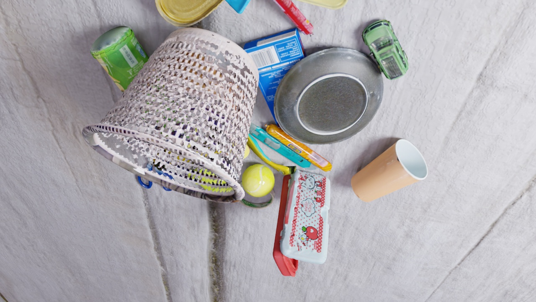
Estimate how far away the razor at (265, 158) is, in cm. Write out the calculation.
Opposite edges: (247, 141), (293, 173)
Real size across the line of sight ≈ 10.5 cm
Size in pixels = √((293 - 247)² + (173 - 141)²) = 56 px
Focal length ≈ 380 px
Depth = focal length × real size / size in pixels = 380 × 10.5 / 56 = 71.2 cm
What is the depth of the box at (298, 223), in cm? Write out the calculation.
Opposite edges: (305, 170), (292, 276)
Real size across the line of sight ≈ 19.7 cm
Size in pixels = √((305 - 292)² + (276 - 170)²) = 107 px
Depth = focal length × real size / size in pixels = 380 × 19.7 / 107 = 70.0 cm
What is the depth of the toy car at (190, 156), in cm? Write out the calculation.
Opposite edges: (160, 140), (223, 169)
Real size across the line of sight ≈ 12.9 cm
Size in pixels = √((223 - 160)² + (169 - 140)²) = 69 px
Depth = focal length × real size / size in pixels = 380 × 12.9 / 69 = 71.0 cm
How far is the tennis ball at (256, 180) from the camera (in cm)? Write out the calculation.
Opposite edges: (258, 163), (258, 197)
Real size across the line of sight ≈ 6.7 cm
Size in pixels = 197 - 163 = 34 px
Depth = focal length × real size / size in pixels = 380 × 6.7 / 34 = 74.9 cm
